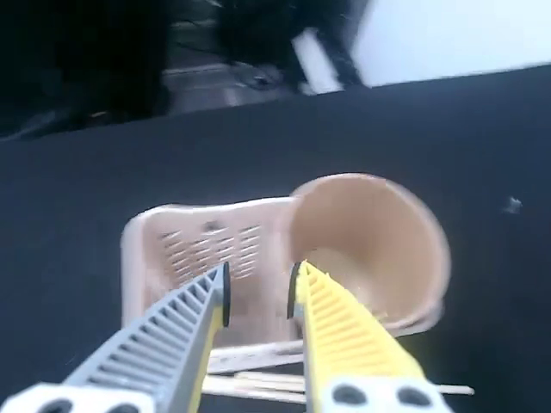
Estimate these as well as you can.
> So how far away from us is the basket at column 190, row 249 in this picture in mm? No need to be exact.
272 mm
> Depth to the spot at pixel column 483, row 246, please. Give it in mm. No need to be exact.
387 mm
> How far does the camera sit from the spot at pixel column 362, row 152 in mm? No need to be exact.
422 mm
> What's the distance to the spot at pixel column 420, row 155 from the camera position in mm? No need to be exact.
426 mm
> Depth reading at the spot at pixel column 222, row 116 in mm? No need to be exact.
428 mm
> How far away from the viewer does the spot at pixel column 455, row 341 sit in mm? No need to be exact.
347 mm
